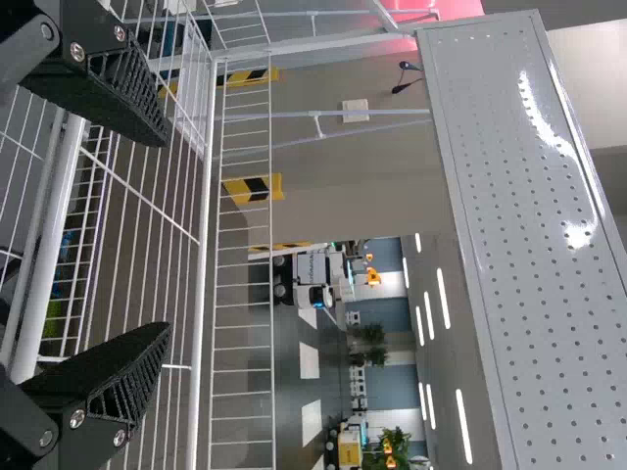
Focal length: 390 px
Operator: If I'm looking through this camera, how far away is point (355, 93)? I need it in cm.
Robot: 184.6 cm.
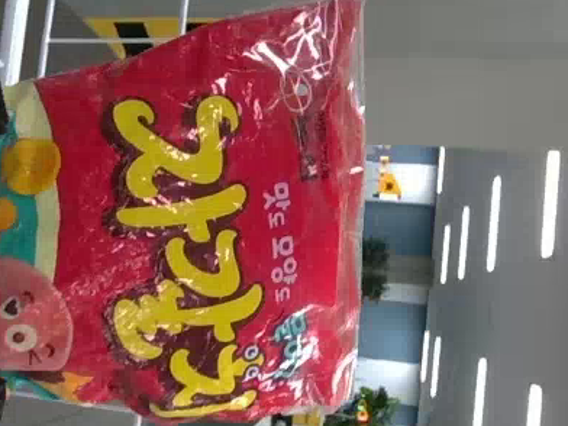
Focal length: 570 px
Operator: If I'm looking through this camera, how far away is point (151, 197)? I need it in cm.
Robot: 18.5 cm.
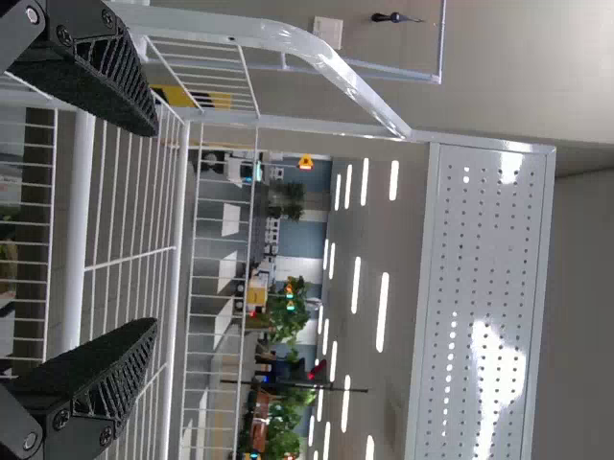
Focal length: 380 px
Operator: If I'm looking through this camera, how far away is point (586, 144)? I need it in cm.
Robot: 156.1 cm.
